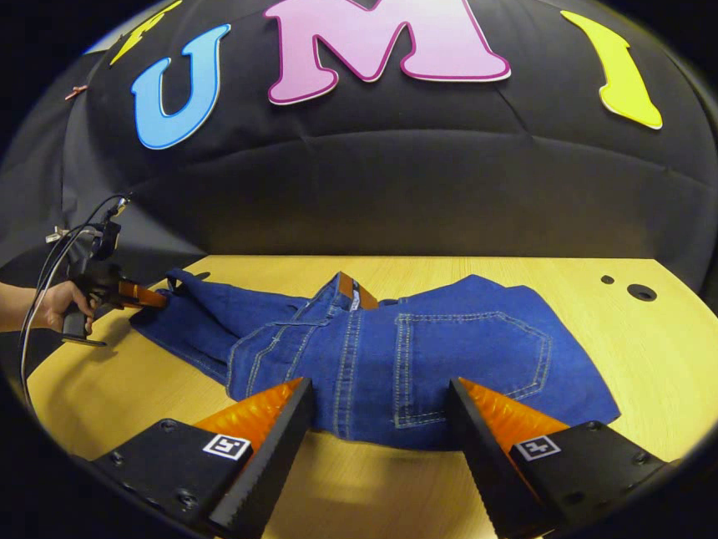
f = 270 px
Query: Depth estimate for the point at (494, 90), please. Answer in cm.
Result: The camera is 25.9cm from the point at (494, 90).
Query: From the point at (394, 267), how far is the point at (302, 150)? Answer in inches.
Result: Straight line: 11.3in.
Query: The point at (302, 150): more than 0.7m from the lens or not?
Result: no
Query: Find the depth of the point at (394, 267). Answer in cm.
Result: About 47.5cm from the camera.
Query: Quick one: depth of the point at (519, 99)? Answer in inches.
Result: The depth is 10.0in.
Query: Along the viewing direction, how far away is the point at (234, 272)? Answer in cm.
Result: Close to 56.1cm.
